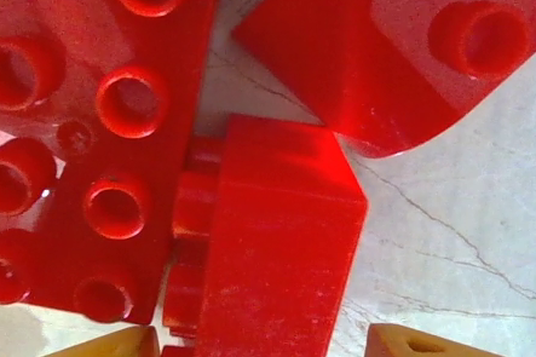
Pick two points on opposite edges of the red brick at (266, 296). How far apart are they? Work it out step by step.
True span ≈ 2.5 cm
Opposite edges: (169, 284), (337, 306)
Apparent span = √((337 - 169)² + (306 - 284)²) = 169 px
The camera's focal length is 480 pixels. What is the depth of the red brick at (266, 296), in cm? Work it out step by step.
Depth = focal length × true span / apparent span = 480 × 2.5 / 169 = 7.1 cm
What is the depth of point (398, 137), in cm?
8.2
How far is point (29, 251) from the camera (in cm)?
7.2
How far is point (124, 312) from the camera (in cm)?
7.4
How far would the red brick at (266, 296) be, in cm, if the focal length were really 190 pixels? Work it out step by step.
Depth = focal length × true span / apparent span = 190 × 2.5 / 169 = 2.8 cm
